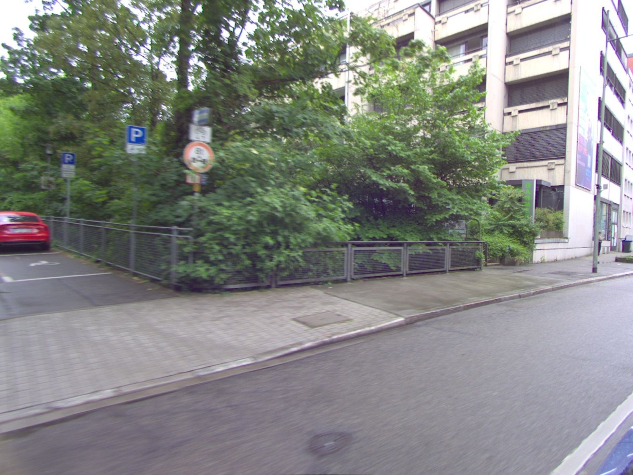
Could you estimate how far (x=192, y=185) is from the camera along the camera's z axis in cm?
954

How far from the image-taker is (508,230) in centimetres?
1736

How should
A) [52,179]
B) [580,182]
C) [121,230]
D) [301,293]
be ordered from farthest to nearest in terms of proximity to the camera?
[580,182] → [52,179] → [121,230] → [301,293]

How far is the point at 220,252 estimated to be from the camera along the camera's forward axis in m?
7.74

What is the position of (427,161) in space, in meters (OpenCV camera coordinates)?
(4.16, -2.74, 14.56)

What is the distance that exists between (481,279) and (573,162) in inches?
609

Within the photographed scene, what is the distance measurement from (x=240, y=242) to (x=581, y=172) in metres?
23.2

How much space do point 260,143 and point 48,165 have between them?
1683 centimetres

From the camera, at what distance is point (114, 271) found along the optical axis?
10.2 m

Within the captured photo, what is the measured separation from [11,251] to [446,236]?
1533 cm

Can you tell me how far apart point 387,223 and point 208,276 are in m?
7.93

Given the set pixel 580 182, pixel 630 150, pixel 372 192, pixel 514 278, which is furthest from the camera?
pixel 630 150

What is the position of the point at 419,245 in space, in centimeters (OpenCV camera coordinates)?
(345, 25, 1306)

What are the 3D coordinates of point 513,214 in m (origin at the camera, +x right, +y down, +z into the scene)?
(9.47, -1.05, 18.58)

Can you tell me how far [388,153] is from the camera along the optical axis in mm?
15139

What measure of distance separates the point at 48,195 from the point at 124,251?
13771mm

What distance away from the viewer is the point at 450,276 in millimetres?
11551

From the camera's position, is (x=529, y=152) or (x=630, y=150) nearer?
(x=529, y=152)

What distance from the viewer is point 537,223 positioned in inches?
680

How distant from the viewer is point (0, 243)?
13.8 meters

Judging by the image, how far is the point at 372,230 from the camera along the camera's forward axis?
13099 millimetres

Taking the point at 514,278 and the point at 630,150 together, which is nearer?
the point at 514,278

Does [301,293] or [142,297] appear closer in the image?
[142,297]
